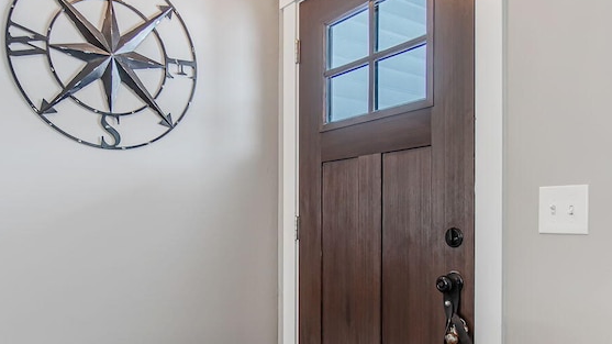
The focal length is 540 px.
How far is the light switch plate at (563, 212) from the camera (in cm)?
137.4
